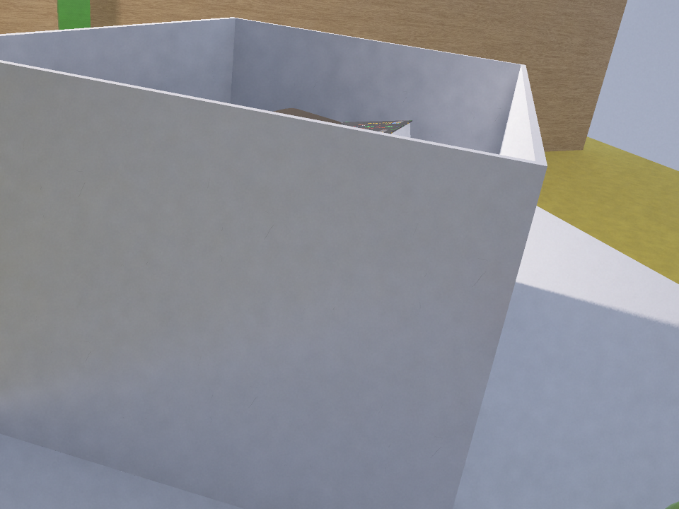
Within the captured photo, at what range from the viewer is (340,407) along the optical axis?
12.10 inches

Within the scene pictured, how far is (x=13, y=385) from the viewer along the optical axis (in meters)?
0.358

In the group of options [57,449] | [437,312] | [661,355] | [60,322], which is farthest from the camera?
[661,355]

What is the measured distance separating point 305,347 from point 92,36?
0.277 metres

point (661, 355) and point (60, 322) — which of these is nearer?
point (60, 322)

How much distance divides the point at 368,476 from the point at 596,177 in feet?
15.094

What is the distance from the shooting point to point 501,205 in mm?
251

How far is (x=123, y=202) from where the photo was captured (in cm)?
29.5

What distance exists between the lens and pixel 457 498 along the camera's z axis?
1.239ft

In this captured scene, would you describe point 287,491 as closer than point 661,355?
Yes

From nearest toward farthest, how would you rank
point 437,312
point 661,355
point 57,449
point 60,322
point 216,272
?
point 437,312 → point 216,272 → point 60,322 → point 57,449 → point 661,355

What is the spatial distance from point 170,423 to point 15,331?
9.8 centimetres

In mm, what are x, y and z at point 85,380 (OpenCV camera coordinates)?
(-138, 69, 343)

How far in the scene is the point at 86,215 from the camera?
0.993 ft

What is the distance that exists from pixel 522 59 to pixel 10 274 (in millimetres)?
4635

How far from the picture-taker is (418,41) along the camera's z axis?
394.7cm

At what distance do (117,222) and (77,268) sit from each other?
0.038m

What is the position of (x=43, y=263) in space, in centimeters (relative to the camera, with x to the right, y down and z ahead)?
(-15.1, 0.4, 32.0)

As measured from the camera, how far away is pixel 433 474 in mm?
309

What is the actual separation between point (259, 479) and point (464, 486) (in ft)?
0.432

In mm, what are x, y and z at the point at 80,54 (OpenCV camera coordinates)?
(-173, -134, 420)

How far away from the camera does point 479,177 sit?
9.81 inches

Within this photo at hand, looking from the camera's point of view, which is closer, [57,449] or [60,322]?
[60,322]
